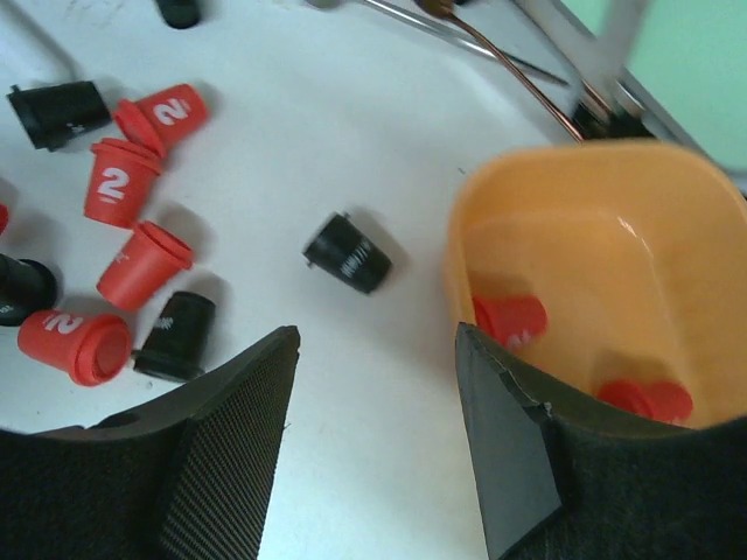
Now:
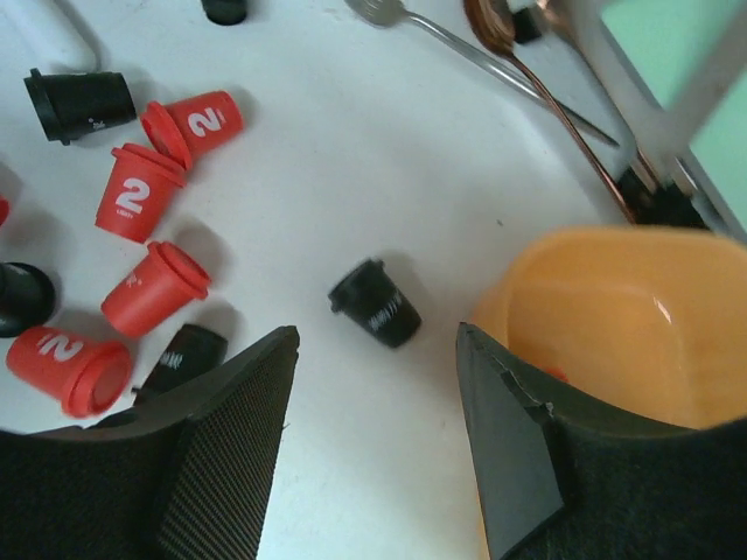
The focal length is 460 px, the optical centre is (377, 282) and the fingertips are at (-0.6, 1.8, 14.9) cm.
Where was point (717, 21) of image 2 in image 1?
out of view
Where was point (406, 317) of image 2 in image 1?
[376, 262]
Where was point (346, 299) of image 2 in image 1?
[318, 253]
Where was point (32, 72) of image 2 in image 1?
[13, 89]
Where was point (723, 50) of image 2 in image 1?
out of view
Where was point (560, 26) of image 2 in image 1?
out of view
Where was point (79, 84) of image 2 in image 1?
[57, 95]
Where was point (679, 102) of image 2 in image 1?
[608, 25]
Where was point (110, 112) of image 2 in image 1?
[87, 117]
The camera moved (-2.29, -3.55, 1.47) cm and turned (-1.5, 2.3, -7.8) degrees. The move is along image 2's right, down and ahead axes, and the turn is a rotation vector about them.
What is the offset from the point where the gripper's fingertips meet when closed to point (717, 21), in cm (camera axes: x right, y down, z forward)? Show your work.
Match in image 1: out of view, so can't triangulate
Depth by eye ≈ 22.5 cm
Right of the camera ≈ 16.8 cm
Down from the camera ≈ -12.9 cm
From the fingertips = (right, down, depth) - fingertips = (16.8, -12.9, 22.5) - (-0.6, 1.8, 14.9) = (17.4, -14.7, 7.6) cm
Is that point where the fingertips would close? no
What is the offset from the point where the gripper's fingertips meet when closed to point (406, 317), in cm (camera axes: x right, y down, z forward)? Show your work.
Match in image 1: (376, 262)
Lens distortion: small
Corrected for the turn = (376, 262) rotated by (1.5, -2.3, 7.8) degrees = (361, 249)
Shift in y = 249 - 317 = -68 px
Pixels from centre = 249 - 282 = -33 px
Depth = (focal length × move down - pixels from centre × move ahead) / shift = (460 × (-3.55) - (-33) × 1.47) / (-68) = (-1633 - (-48.51)) / (-68) = -1584.49 / (-68) = 23.3 cm
Right of the camera = (x - centre x) × depth / focal length = (406 - 377) × 23.3 / 460 = 1.5 cm
Down from the camera = (y - centre y) × depth / focal length = (317 - 282) × 23.3 / 460 = 1.8 cm
From the fingertips = (right, down, depth) - fingertips = (1.5, 1.8, 23.3) - (-0.6, 1.8, 14.9) = (2.1, 0.0, 8.4) cm
Is that point where the fingertips would close? no
